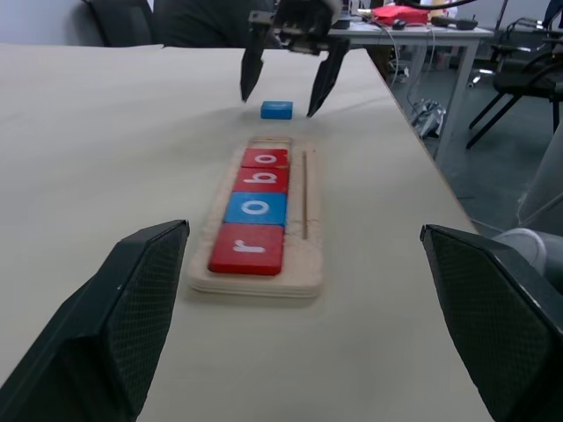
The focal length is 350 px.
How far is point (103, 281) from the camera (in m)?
0.065
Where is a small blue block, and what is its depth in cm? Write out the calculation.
Location: (249, 207)
Endpoints: (227, 206), (285, 209)
Size in the image = √((285 - 227)² + (209 - 206)²) = 58 px
True size ≈ 3.3 cm
Distance from the camera = focal length × true size / size in the image = 350 × 3.3 / 58 = 19.9 cm
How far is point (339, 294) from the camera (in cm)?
15.9
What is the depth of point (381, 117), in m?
0.365
